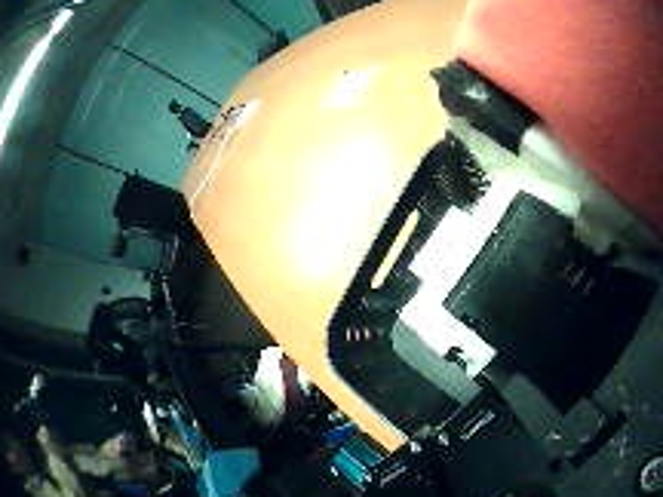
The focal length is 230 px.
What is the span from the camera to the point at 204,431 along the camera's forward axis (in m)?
0.473

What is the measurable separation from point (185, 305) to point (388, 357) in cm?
419.6

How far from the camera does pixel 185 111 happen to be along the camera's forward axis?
322.1cm

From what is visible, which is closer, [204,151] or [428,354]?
[428,354]

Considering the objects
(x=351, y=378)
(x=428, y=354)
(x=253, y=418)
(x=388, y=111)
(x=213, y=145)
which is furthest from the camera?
(x=213, y=145)

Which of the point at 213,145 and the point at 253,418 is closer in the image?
the point at 253,418

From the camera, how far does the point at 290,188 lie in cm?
64.5

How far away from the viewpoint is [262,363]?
1.143 meters

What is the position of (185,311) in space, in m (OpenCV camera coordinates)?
(-2.453, 1.005, 3.441)

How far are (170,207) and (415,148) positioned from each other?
11.587 ft

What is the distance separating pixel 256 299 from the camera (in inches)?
24.15

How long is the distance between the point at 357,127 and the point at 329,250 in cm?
31.8

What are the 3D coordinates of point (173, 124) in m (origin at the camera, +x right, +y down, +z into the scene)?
(-3.453, -2.653, 4.072)

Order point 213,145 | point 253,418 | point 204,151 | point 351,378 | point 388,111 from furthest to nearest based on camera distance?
point 204,151
point 213,145
point 253,418
point 388,111
point 351,378

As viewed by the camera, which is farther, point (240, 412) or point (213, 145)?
point (213, 145)

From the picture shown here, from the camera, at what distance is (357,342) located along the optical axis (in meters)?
0.289

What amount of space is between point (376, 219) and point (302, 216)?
215 millimetres

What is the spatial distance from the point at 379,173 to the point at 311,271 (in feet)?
0.823

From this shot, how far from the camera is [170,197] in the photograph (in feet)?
9.565

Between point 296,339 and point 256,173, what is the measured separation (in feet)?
2.067

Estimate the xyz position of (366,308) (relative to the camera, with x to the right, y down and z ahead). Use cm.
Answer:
(4.4, 7.6, 28.3)

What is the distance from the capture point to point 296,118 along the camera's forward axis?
768 mm

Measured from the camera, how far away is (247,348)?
1.139 meters
